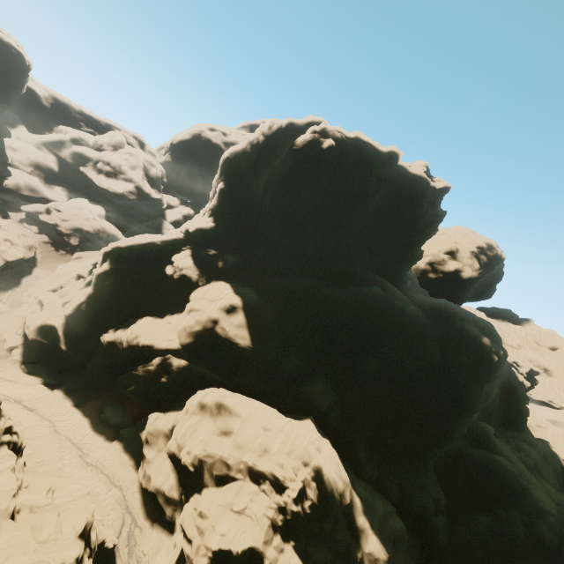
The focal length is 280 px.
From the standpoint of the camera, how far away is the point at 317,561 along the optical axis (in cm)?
1892

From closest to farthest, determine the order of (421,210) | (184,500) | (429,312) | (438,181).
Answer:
(184,500) < (429,312) < (421,210) < (438,181)

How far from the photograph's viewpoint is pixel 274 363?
3200 cm

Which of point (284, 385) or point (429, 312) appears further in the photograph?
point (429, 312)

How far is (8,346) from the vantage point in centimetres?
3453

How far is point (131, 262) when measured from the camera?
3703 cm

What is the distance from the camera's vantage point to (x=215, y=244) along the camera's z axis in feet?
131

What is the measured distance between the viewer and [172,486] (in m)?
23.2

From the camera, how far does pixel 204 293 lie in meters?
33.9

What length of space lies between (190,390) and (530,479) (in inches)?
1564

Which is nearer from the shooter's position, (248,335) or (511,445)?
(248,335)

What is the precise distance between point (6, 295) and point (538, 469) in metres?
77.4

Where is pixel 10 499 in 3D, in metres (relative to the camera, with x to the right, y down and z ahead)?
(-11.45, 9.15, 11.88)

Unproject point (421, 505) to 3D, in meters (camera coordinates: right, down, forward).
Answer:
(14.35, 22.95, 28.97)

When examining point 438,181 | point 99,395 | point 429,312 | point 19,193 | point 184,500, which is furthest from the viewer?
point 19,193

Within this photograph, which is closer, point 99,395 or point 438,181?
point 99,395

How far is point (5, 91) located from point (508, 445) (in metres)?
114

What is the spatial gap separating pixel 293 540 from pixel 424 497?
60.0 ft

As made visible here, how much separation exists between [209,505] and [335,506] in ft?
30.2

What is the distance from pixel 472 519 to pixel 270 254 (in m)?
37.6

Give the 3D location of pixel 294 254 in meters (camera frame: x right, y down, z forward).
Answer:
(1.87, -4.06, 41.22)

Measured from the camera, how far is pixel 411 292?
4728cm

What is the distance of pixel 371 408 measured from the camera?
30297mm
